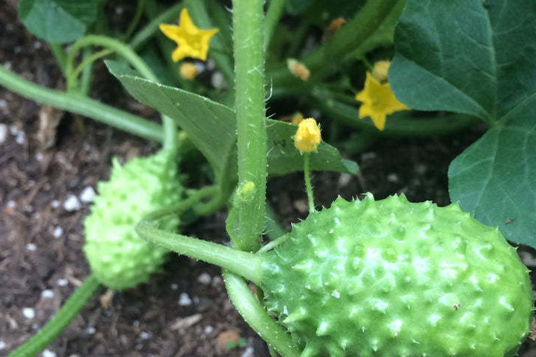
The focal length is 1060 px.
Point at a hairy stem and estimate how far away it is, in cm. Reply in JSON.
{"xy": [36, 339], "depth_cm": 28.4}
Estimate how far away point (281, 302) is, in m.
0.227
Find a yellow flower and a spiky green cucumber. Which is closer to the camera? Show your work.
Yellow flower: pixel (378, 97), depth ≈ 28.9 cm
Spiky green cucumber: pixel (401, 290), depth ≈ 21.4 cm
Depths: 21.4 < 28.9
Closer to the camera: spiky green cucumber
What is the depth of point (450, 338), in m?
0.213
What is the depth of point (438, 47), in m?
0.263
